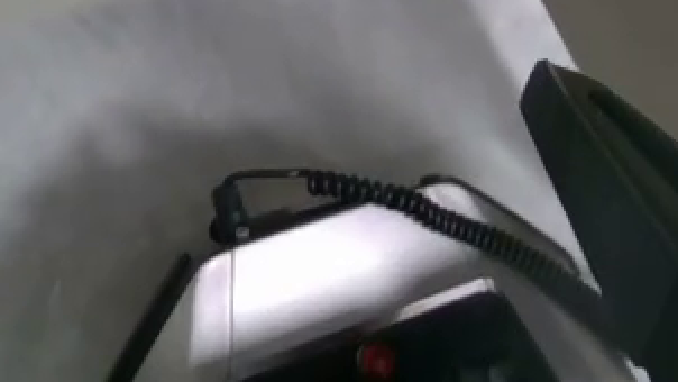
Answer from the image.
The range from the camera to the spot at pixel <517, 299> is 67.7 cm.
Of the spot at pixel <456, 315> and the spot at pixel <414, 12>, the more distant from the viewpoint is the spot at pixel <414, 12>.
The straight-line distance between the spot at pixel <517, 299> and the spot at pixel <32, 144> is 49.5 cm.
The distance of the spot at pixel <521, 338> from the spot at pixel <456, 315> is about 6.7 cm.
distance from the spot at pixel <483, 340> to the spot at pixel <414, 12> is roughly 44.6 cm
